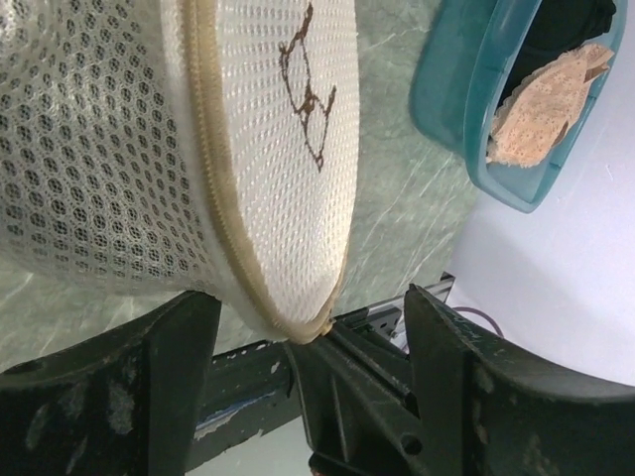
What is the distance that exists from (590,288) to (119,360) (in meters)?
0.653

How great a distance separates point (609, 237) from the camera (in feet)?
1.849

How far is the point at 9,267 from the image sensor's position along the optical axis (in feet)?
0.630

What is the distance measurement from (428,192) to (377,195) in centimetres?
11.0

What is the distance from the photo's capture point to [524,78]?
0.454 metres

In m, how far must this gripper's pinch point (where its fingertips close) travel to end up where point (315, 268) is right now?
0.019

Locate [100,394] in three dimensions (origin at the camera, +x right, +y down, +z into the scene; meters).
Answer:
(-0.036, 0.026, 0.072)

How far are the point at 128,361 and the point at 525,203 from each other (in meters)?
0.513

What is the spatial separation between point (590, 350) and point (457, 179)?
31.0 centimetres

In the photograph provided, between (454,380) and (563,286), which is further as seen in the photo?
(563,286)

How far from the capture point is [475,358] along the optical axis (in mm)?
82

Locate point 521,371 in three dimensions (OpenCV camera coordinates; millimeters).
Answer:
(36, 23, 73)

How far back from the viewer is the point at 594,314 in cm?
57.9

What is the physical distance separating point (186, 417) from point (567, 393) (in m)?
0.095

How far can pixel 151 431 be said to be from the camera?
9.2cm

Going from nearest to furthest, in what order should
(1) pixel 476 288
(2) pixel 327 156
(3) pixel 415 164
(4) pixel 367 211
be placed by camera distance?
(2) pixel 327 156, (4) pixel 367 211, (3) pixel 415 164, (1) pixel 476 288

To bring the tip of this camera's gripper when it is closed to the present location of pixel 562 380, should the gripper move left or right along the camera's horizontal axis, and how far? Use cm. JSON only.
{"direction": "right", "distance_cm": 4.1}

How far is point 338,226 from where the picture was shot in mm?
194

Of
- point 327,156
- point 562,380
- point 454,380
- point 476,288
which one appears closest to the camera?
point 562,380

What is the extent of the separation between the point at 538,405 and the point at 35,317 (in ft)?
0.755

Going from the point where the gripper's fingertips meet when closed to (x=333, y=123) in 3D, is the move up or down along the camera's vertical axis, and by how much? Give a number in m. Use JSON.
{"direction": "up", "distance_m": 0.066}

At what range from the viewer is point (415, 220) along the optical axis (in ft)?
1.634

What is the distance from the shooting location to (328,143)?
0.174 meters

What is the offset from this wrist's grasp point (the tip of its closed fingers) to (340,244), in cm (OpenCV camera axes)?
(1.3, -1.5, 4.9)

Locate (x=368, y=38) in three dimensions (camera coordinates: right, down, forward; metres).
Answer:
(0.036, -0.141, 0.300)

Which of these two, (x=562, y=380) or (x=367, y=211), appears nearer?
(x=562, y=380)
